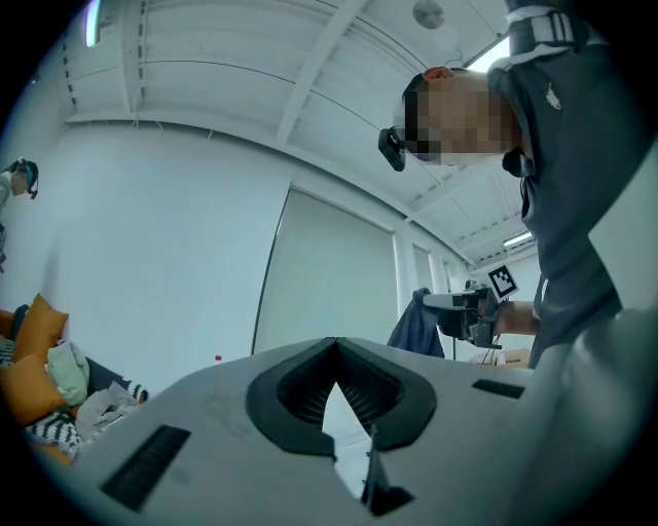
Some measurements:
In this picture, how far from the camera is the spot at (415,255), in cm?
Depth: 229.5 centimeters.
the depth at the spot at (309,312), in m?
Looks like 1.229 meters.
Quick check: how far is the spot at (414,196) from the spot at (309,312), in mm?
Roughly 1994 millimeters in a straight line.
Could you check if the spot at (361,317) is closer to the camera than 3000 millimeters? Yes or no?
yes
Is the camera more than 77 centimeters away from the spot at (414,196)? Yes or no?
yes
